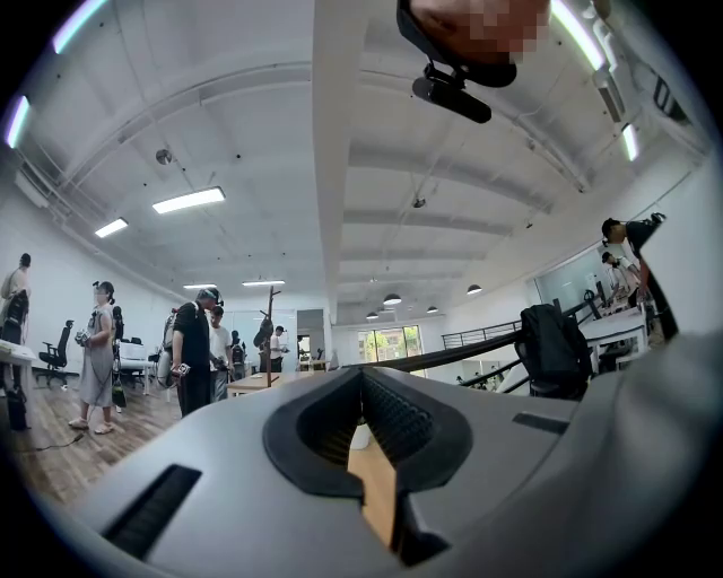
Prompt: Estimate the distance between the camera and pixel column 358, row 434.
Response: 0.46 m.

Prompt: How far is pixel column 420, row 339 from me, looking through this camera?
Response: 6.36 m.

Prompt: What's the 3D distance pixel column 312, row 346 to pixel column 420, row 339?
Response: 4.09 m.

Prompt: which is nearer, pixel column 302, row 218 or pixel column 307, row 238
Response: Pixel column 302, row 218.

